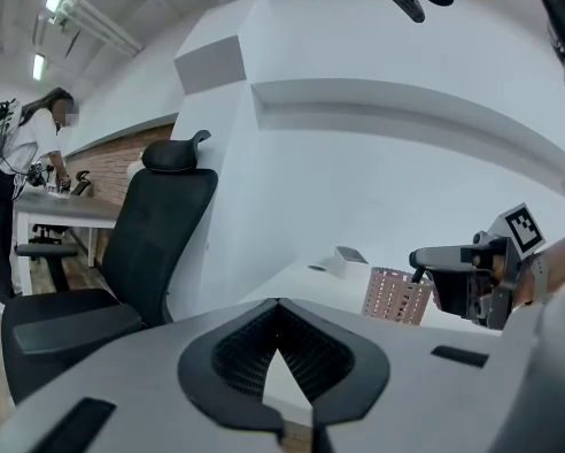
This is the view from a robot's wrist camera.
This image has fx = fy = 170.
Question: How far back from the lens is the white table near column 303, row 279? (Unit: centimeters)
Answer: 48.6 centimetres.

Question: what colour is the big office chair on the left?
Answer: black

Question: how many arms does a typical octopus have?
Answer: eight arms

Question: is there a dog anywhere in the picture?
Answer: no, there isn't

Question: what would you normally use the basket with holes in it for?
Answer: it's normally used for holding or storing small items.

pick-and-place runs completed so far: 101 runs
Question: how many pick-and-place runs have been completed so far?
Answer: 101 runs have been completed so far.

